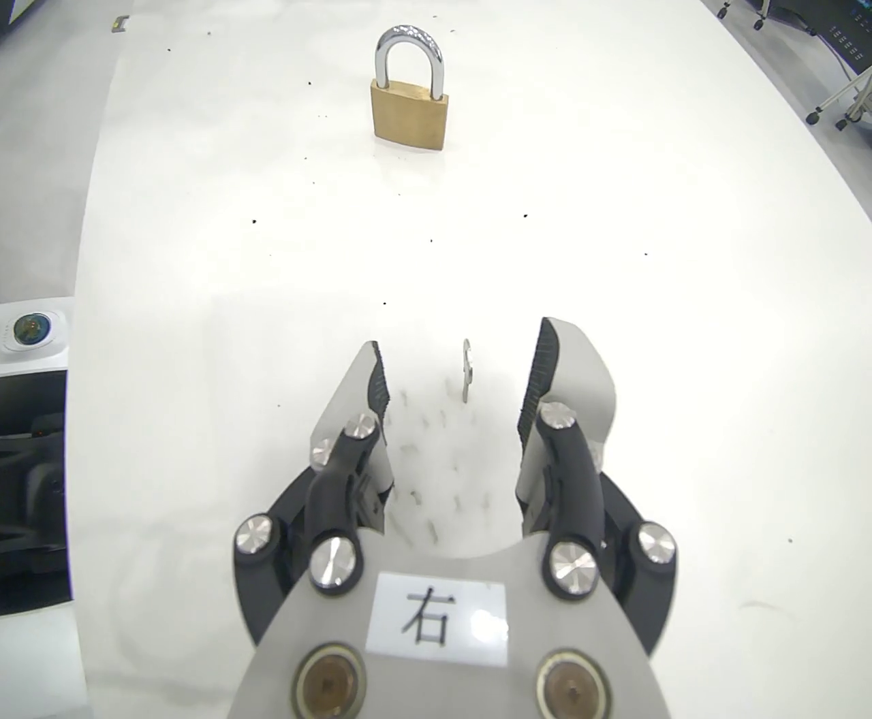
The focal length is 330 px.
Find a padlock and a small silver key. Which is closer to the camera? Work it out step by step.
Padlock: pixel (409, 116), depth ≈ 19.2 cm
Small silver key: pixel (467, 371), depth ≈ 15.9 cm
Compare the depths: 15.9 < 19.2
Closer: small silver key
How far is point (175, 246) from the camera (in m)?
0.171
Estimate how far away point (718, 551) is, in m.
0.146
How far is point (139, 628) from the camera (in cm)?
11.3
